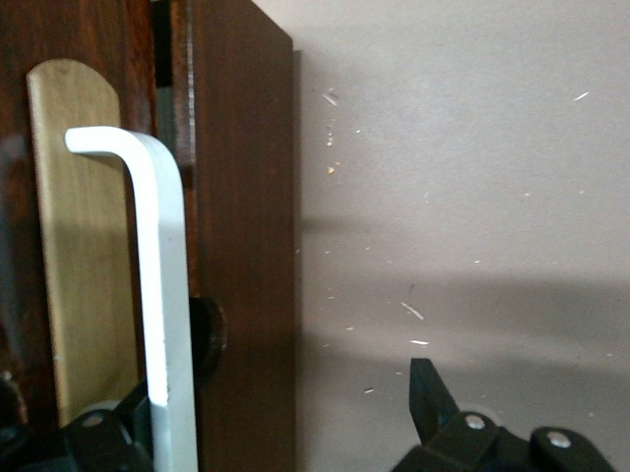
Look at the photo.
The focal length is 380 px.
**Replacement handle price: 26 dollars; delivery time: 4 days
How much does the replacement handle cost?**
The replacement handle costs 26 dollars.

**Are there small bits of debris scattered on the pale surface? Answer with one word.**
Yes

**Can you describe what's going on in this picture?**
A white bent handle stands out in front of dark reddish-brown wood and a lighter wooden strip with a rounded end. To the right is a plain pale surface dotted with little flecks and slivers. Black gripper parts with metal screws poke in along the bottom edge.

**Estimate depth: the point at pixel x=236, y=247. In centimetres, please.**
about 17.8cm

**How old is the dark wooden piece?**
The photo doesn't show how old the dark wooden piece is.

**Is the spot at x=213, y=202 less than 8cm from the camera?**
no

